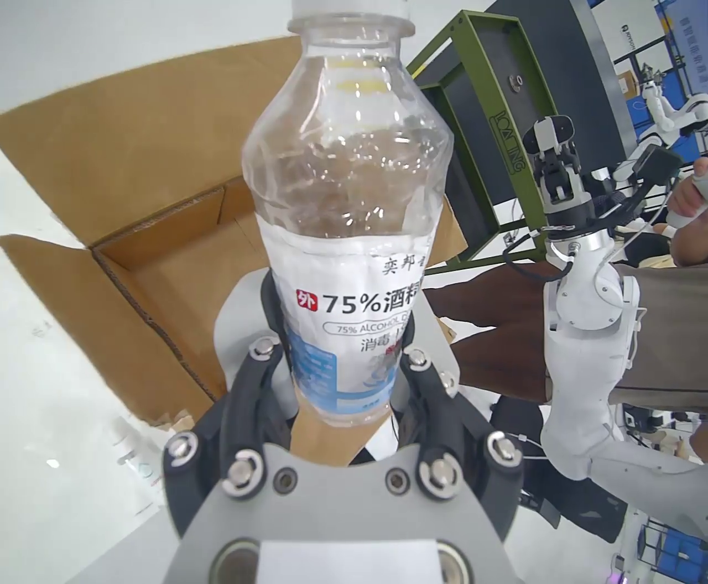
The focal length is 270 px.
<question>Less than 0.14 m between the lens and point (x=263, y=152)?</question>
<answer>Yep.</answer>
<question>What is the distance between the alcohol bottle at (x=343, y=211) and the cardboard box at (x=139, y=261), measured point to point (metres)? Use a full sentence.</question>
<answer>The alcohol bottle at (x=343, y=211) and the cardboard box at (x=139, y=261) are 0.418 m apart.</answer>
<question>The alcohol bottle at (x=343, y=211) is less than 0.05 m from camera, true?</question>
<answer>Nope.</answer>
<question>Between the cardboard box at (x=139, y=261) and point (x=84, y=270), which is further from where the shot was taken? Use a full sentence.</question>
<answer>Of the pair point (x=84, y=270) and the cardboard box at (x=139, y=261), the one farther out is the cardboard box at (x=139, y=261).</answer>
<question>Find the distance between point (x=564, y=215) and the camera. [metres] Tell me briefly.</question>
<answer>In camera coordinates, point (x=564, y=215) has a depth of 0.337 m.</answer>
